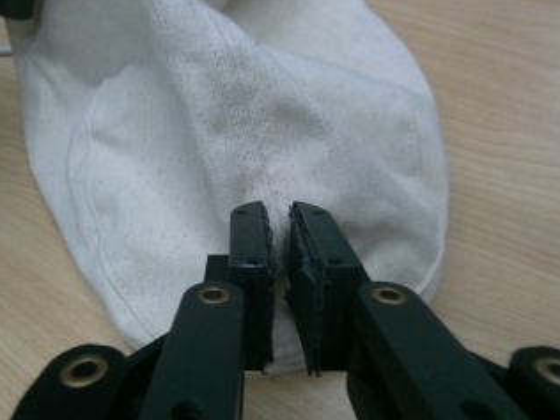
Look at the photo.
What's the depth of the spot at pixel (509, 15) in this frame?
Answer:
0.267 m
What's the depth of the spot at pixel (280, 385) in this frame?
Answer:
0.135 m
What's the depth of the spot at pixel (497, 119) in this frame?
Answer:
0.212 m
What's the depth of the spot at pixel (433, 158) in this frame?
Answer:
0.160 m
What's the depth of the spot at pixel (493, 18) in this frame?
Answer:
0.264 m
